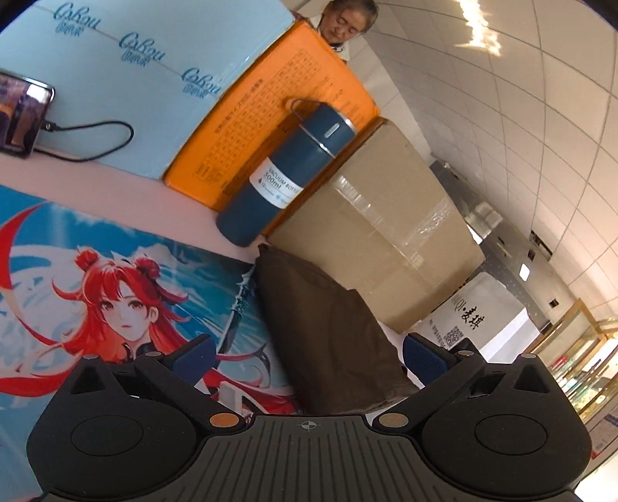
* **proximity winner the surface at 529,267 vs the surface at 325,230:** the surface at 325,230
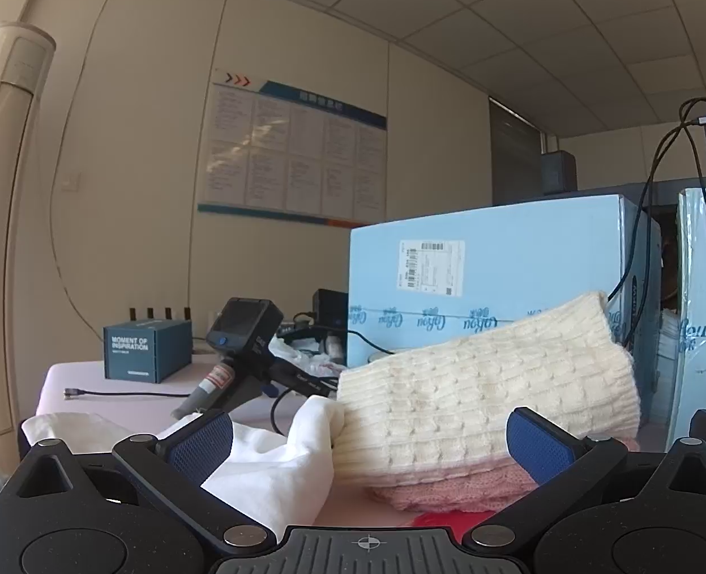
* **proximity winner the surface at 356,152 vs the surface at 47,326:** the surface at 47,326
